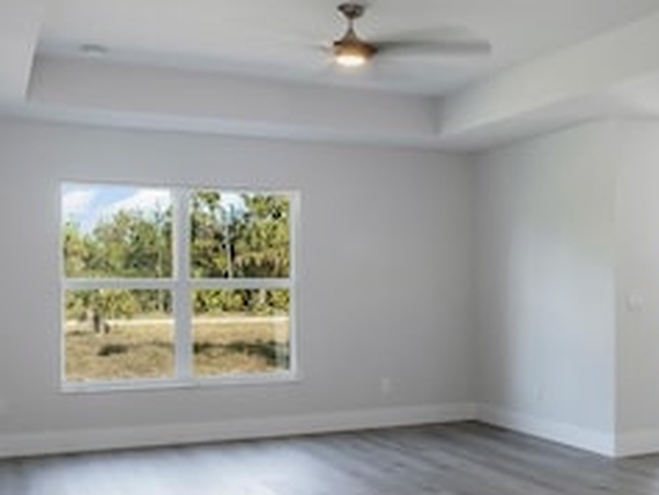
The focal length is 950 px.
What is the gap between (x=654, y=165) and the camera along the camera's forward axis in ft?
21.5

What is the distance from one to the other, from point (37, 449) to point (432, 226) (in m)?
3.50

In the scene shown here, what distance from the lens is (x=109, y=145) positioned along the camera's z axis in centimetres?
751

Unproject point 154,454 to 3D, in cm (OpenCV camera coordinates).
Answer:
(-120, 148, 713)

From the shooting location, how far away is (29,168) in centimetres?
734

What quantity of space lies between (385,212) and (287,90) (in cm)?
159

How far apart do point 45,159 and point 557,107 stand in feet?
12.2

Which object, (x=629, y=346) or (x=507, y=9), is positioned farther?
(x=629, y=346)

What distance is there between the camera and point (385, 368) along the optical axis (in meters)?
8.15

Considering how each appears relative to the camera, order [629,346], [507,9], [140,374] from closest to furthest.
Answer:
[507,9]
[629,346]
[140,374]

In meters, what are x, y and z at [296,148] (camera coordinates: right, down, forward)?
(-0.23, -0.80, 7.94)

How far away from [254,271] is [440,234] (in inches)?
64.2

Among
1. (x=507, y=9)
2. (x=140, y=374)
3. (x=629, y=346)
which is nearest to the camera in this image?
(x=507, y=9)

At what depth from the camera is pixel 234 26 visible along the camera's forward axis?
5.49 metres

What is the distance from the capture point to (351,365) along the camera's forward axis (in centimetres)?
807

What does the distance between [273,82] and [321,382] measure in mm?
2511

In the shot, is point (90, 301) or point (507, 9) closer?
point (507, 9)

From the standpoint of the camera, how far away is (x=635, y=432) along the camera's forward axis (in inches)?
254

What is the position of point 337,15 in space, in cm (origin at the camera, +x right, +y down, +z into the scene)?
(7, -123, 514)

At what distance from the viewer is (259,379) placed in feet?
25.7

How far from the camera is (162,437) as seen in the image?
7.54 meters

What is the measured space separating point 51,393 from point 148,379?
673 millimetres
